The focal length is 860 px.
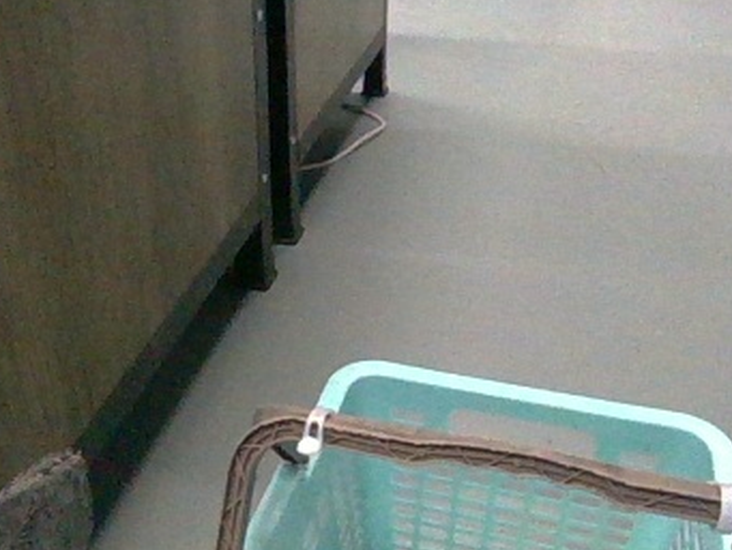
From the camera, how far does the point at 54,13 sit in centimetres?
56.8

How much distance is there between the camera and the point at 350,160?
57.00 inches

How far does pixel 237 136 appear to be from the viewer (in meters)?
0.957

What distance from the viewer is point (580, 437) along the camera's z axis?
0.625 m

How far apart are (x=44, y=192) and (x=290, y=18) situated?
1.727 ft

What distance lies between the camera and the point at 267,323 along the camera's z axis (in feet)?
3.337

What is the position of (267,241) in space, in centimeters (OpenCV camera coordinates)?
(-12.5, -4.2, 108.3)

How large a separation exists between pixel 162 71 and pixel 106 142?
119mm

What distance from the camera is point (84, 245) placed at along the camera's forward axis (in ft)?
2.104

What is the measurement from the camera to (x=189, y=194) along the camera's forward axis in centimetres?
84.0

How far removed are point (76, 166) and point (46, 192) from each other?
0.044m

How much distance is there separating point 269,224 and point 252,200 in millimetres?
60

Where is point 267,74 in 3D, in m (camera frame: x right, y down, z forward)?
(-0.118, -0.240, 1.028)

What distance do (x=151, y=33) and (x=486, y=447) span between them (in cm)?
48.2

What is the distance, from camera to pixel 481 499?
64.0cm

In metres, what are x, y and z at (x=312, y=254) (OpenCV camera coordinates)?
(-0.073, -0.027, 1.166)

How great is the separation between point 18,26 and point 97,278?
0.209 m

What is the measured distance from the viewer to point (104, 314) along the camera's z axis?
2.236ft
